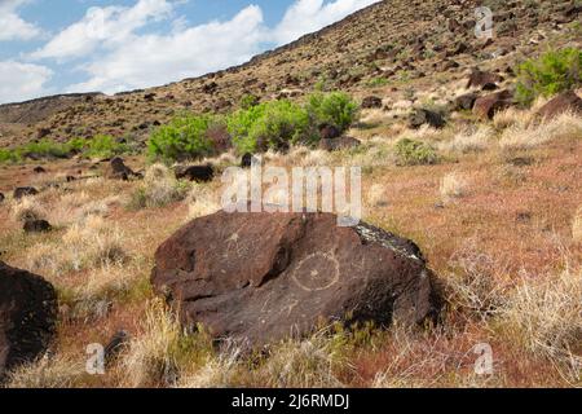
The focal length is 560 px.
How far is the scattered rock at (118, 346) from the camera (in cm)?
504.3
